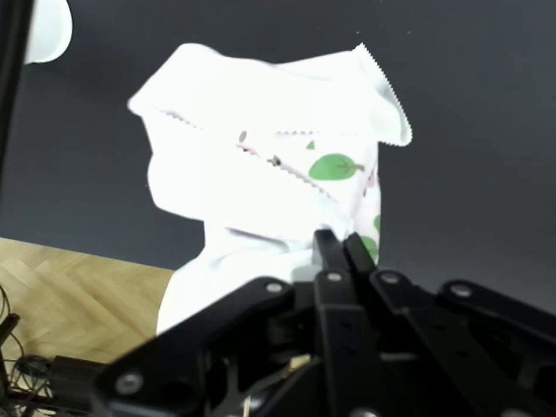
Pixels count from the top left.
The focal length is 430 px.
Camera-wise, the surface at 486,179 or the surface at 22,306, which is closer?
surface at 486,179
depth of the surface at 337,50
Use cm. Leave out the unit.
41.1
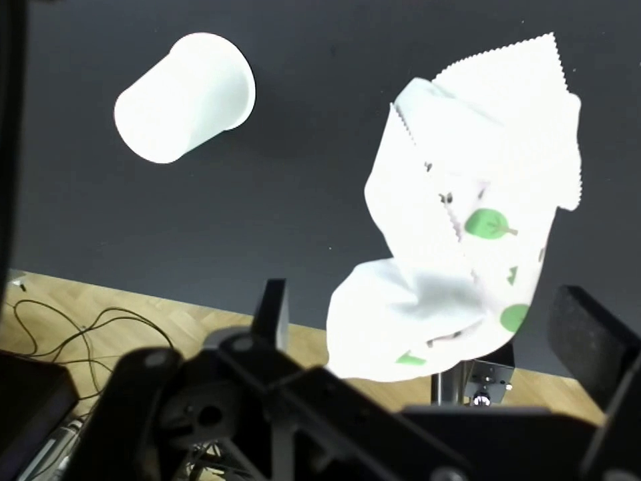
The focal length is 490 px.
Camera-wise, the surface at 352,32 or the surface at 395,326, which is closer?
surface at 395,326
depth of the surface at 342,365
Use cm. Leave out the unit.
23.9
